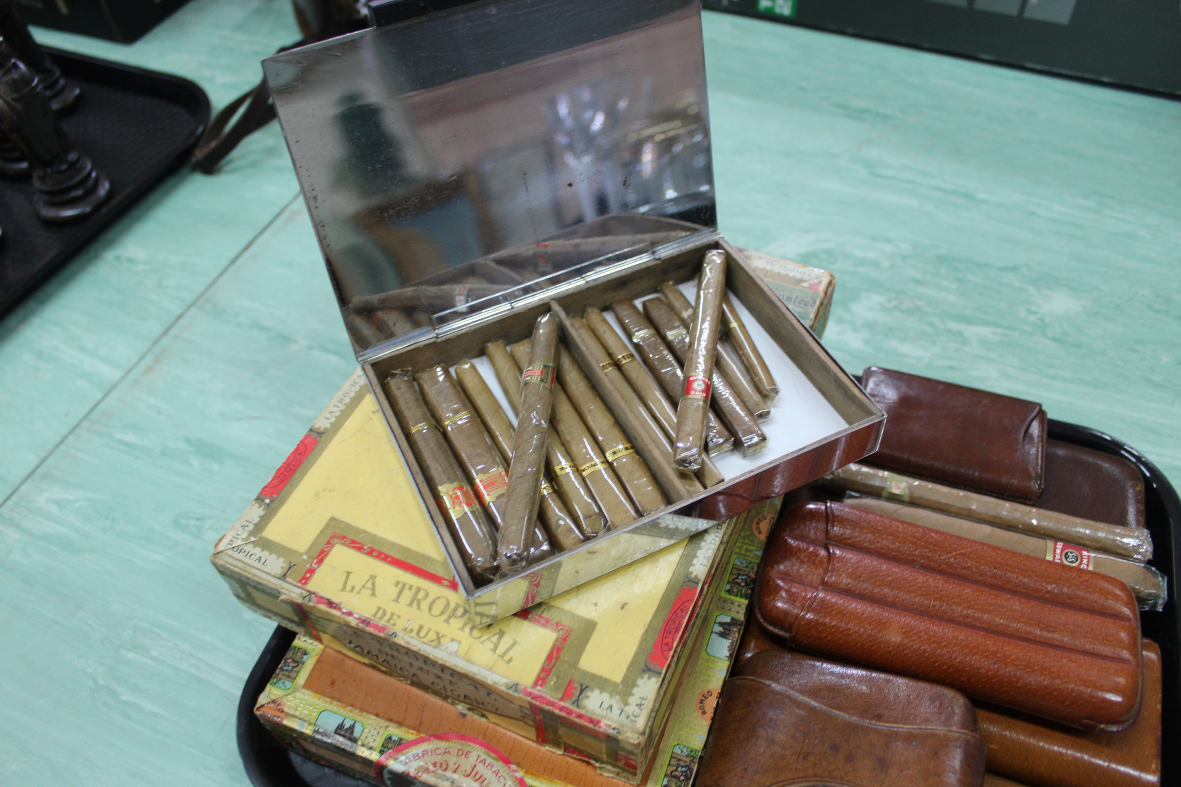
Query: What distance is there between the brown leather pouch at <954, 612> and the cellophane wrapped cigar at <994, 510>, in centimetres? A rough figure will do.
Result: 6 centimetres.
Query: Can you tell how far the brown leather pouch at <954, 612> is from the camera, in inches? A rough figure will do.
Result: 14 inches.
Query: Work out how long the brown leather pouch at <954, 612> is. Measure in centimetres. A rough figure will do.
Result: 13 centimetres.
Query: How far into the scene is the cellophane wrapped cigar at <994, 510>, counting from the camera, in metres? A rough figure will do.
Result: 0.39 metres.
